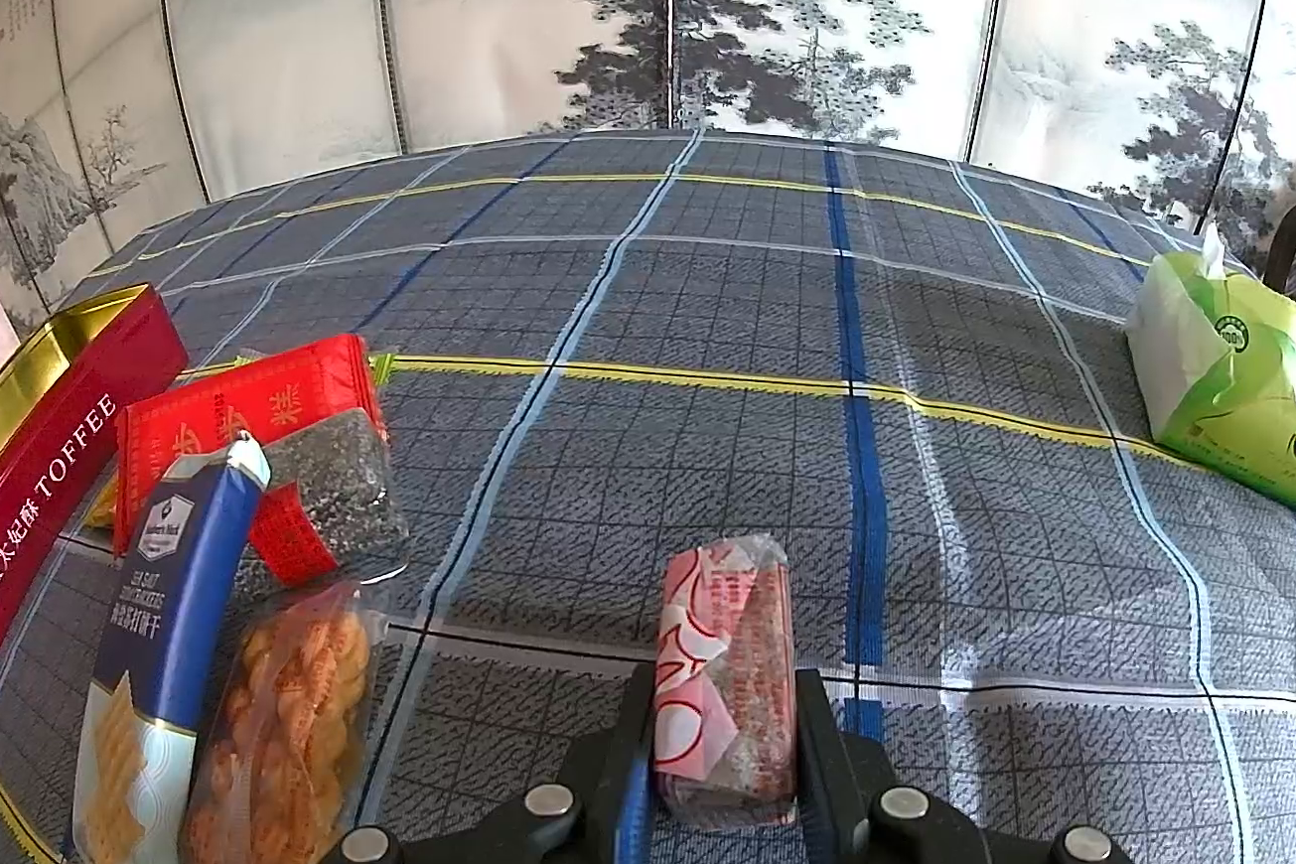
Prompt: A rangefinder aimed at the red packet at (237, 413) accidentally measured the pink-and-white wrapped bar at (724, 682) instead. Is the resulting reading for the red packet at (237, 413) too low or too high?
Response: Too low.

Prompt: If the pink-and-white wrapped bar at (724, 682) and the dark seed bar at (337, 484) swapped places, which way would the dark seed bar at (337, 484) have to move across the image, left or right?
Response: Right.

Prompt: Suppose the red packet at (237, 413) is centered in the frame; which way should the camera turn to center the pink-and-white wrapped bar at (724, 682) instead, right or left?
Response: Right.

Prompt: Would the red packet at (237, 413) need a longer hook than the pink-and-white wrapped bar at (724, 682) to pull it in to the camera?
Response: Yes.

